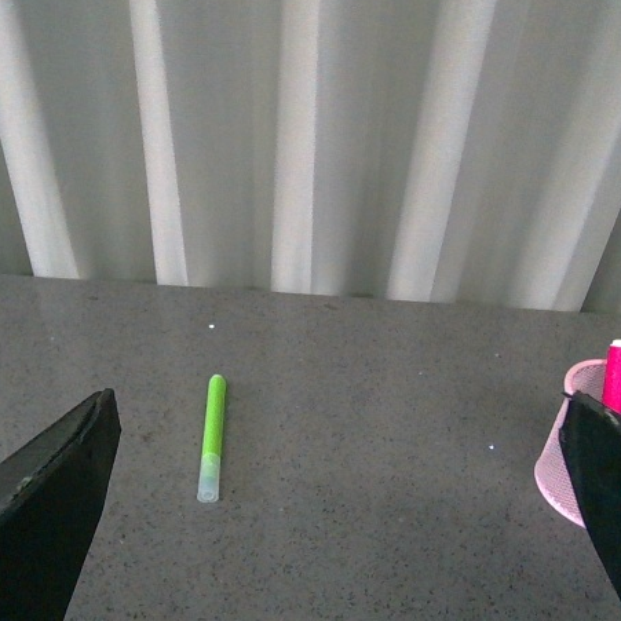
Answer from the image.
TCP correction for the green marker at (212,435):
left by 6.9 centimeters; down by 25.9 centimeters
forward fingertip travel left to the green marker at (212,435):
26.3 centimeters
